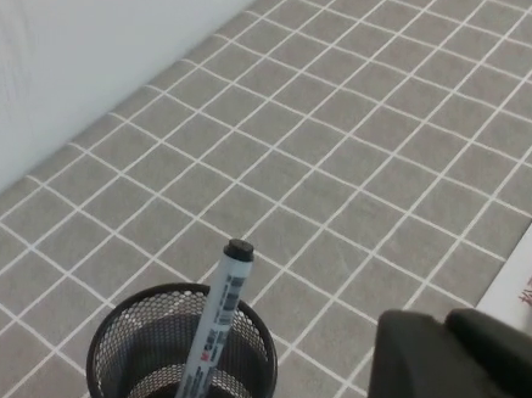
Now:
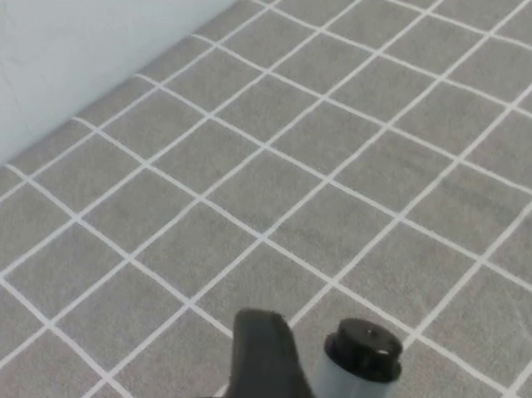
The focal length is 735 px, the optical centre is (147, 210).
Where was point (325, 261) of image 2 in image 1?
[234, 230]
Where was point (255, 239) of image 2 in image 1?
[192, 219]
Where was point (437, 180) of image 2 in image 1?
[301, 181]
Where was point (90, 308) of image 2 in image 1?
[92, 263]
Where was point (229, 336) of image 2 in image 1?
[178, 275]
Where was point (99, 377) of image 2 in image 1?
[101, 302]
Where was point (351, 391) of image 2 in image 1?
[232, 267]
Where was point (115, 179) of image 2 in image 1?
[101, 184]
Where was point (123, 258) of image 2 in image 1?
[110, 233]
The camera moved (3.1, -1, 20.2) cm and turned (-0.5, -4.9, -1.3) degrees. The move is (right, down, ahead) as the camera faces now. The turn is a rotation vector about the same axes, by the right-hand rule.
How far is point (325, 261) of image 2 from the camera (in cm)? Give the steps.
In image 1: (234, 230)
Lens distortion: small
Corrected for the turn = (234, 230) rotated by (0.5, 4.9, 1.3) degrees = (298, 227)
Parallax in y = 227 − 261 = -34 px
Pixels from centre = 227 − 210 = 17 px
Depth = (focal length × move down − pixels from centre × move ahead) ÷ parallax = (735 × (-1) − 17 × 20.2) ÷ (-34) = (-735 − 343.4) ÷ (-34) = -1078.4 ÷ (-34) = 31.7 cm
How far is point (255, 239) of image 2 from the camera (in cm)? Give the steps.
In image 1: (192, 219)
Lens distortion: small
Corrected for the turn = (192, 219) rotated by (0.5, 4.9, 1.3) degrees = (255, 214)
Parallax in y = 214 − 239 = -25 px
Pixels from centre = 214 − 210 = 4 px
Depth = (focal length × move down − pixels from centre × move ahead) ÷ parallax = (735 × (-1) − 4 × 20.2) ÷ (-25) = (-735 − 80.8) ÷ (-25) = -815.8 ÷ (-25) = 32.6 cm
